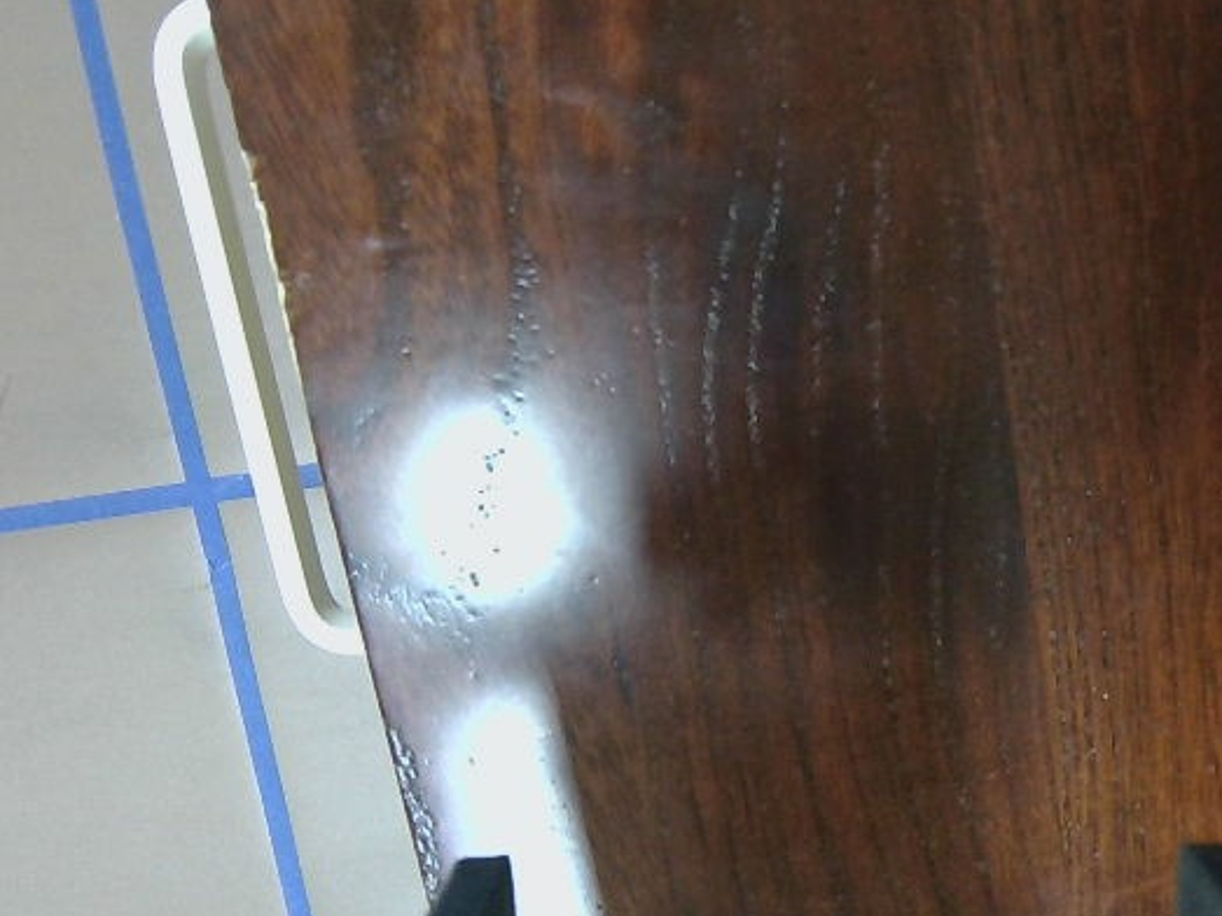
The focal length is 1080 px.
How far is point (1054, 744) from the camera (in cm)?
24.6
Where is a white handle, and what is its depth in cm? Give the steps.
Location: (183, 38)
Edges: (171, 11), (327, 647)
Size in pixels = √((327 − 171)² + (647 − 11)²) = 655 px
Real size ≈ 16.2 cm
Depth = focal length × real size ÷ size in pixels = 1080 × 16.2 ÷ 655 = 26.7 cm
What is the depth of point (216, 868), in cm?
47.3
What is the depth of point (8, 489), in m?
0.444
